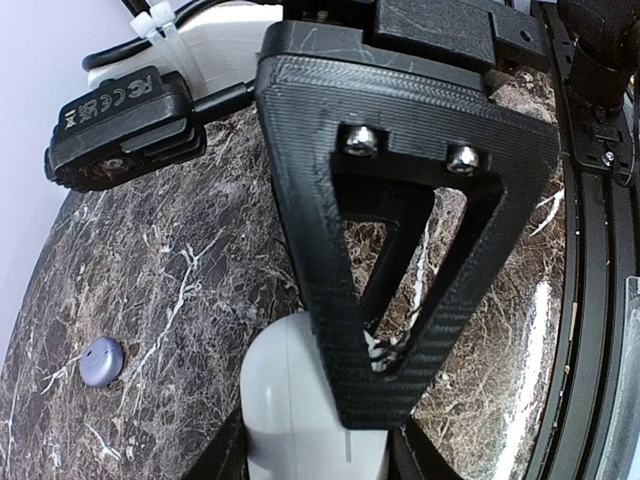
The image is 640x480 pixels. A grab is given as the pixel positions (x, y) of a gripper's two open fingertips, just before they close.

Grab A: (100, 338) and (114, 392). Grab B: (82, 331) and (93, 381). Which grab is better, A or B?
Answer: A

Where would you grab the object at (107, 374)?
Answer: [[102, 328], [128, 388]]

